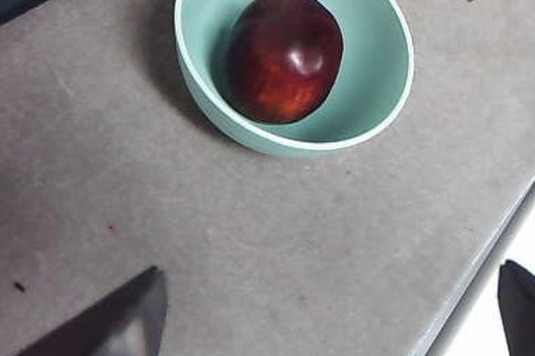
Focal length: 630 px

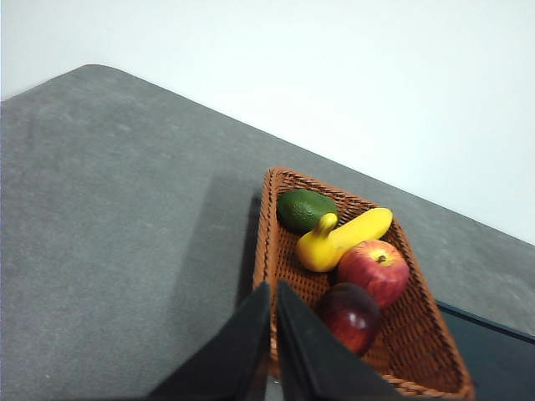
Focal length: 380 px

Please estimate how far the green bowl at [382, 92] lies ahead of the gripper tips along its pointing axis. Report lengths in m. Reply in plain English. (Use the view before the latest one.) About 0.221 m.
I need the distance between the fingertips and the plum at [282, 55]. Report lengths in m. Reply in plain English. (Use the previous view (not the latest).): It's 0.187 m.
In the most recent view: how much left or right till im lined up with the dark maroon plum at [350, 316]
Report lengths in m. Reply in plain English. 0.063 m to the right, approximately.
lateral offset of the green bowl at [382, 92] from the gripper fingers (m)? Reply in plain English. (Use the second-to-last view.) About 0.024 m to the right, I think.
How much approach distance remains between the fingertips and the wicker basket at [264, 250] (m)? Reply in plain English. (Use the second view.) 0.199 m forward.
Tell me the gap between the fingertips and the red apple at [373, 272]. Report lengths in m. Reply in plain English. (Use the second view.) That's about 0.275 m.
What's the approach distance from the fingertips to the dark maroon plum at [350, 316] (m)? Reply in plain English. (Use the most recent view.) That'd be 0.157 m.
